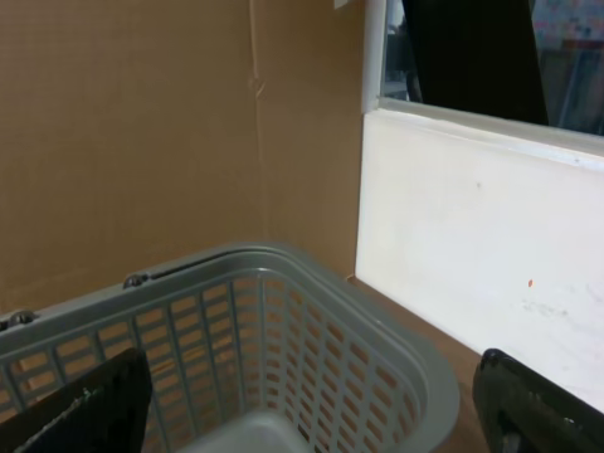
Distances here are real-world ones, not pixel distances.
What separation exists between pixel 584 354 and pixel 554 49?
408 millimetres

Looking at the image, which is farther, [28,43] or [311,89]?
[311,89]

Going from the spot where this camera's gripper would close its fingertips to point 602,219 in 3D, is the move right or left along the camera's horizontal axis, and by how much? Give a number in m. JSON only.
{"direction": "right", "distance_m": 0.367}

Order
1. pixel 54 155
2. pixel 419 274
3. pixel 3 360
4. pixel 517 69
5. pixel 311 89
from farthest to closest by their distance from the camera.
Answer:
pixel 419 274 > pixel 311 89 > pixel 517 69 > pixel 54 155 > pixel 3 360

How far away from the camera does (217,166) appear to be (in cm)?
59.1

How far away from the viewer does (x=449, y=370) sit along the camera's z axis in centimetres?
29.8

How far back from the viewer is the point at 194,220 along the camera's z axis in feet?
1.97

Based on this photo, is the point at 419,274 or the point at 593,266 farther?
the point at 419,274

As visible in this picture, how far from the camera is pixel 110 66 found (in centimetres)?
46.3

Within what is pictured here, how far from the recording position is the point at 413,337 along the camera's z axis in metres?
0.33

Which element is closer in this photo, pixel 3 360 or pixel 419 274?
pixel 3 360

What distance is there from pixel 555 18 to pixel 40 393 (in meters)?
0.70

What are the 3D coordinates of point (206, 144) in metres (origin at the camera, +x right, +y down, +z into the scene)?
(-0.131, -0.114, 0.570)

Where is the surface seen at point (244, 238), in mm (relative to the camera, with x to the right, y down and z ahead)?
(-93, 19, 669)

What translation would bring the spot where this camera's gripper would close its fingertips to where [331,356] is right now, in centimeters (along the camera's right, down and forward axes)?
(2.9, 9.6, 31.2)

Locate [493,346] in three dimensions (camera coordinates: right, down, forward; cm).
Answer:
(31.5, 19.7, 66.1)

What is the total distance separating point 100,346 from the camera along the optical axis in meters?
0.40

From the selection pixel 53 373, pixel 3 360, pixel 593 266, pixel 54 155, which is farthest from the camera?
pixel 593 266

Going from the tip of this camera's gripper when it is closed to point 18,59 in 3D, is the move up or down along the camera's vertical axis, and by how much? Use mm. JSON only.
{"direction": "up", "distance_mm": 201}

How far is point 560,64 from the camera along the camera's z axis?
51.0 centimetres

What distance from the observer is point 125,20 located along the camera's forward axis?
0.46 m

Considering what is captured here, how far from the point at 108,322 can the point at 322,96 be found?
1.516 feet

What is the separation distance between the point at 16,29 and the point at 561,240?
67.3 centimetres

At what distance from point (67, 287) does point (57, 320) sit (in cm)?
17.2

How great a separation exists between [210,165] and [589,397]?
0.63 m

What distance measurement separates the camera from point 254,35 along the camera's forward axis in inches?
21.96

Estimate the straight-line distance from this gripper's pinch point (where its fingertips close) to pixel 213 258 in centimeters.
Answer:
36.5
